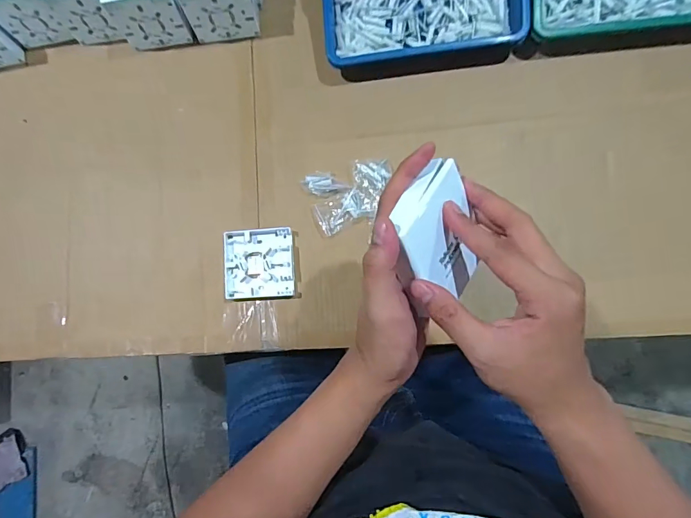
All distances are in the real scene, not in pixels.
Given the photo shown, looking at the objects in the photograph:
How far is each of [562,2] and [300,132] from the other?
1.117ft

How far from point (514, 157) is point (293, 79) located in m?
0.306

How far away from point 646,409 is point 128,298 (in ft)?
4.356

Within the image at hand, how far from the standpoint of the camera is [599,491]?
11.66 inches

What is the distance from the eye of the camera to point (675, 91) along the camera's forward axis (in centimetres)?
53.7

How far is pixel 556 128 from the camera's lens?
0.542 meters

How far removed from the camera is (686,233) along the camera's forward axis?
20.51 inches

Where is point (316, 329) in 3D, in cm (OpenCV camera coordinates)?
(-3.8, 8.9, 49.2)

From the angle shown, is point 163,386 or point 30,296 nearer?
point 30,296

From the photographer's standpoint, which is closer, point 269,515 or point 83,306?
point 269,515

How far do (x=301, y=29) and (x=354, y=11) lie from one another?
7.5cm

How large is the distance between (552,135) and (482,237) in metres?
0.340

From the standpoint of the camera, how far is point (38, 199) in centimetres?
53.0

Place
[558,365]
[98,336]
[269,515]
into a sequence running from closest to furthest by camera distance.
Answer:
[558,365], [269,515], [98,336]

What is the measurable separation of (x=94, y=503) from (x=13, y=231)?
3.474ft

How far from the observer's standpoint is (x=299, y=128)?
0.533 metres

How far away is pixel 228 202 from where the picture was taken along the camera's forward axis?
0.537m

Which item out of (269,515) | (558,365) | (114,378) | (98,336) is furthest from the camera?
(114,378)

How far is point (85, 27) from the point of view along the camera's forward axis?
0.541 metres

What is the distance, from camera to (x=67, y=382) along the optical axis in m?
1.186

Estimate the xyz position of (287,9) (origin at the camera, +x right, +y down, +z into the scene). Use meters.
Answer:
(-0.084, -0.336, 0.572)

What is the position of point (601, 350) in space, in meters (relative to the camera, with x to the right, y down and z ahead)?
(0.676, 0.252, 1.153)

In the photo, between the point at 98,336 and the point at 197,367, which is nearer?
the point at 98,336
